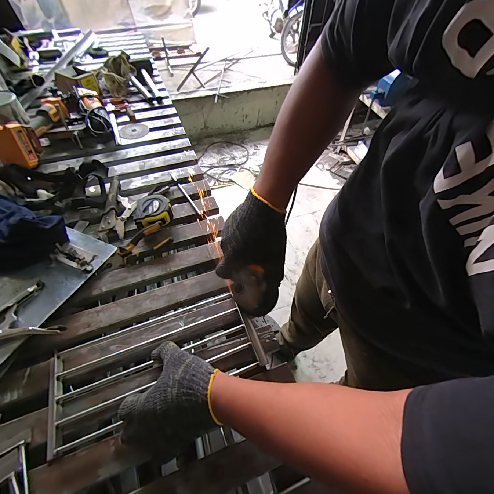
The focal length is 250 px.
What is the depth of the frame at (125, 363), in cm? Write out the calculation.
Endpoints: (49, 409), (247, 329)
Physical span: about 37.5 cm
Apparent span = sqrt((247 - 49)^2 + (409 - 329)^2) = 214 px
Distance = focal length * physical span / apparent span = 250 * 37.5 / 214 = 43.8 cm
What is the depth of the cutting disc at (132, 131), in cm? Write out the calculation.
Endpoints: (118, 133), (149, 129)
Physical span: about 10.8 cm
Apparent span = sqrt((149 - 118)^2 + (133 - 129)^2) = 31 px
Distance = focal length * physical span / apparent span = 250 * 10.8 / 31 = 87.1 cm
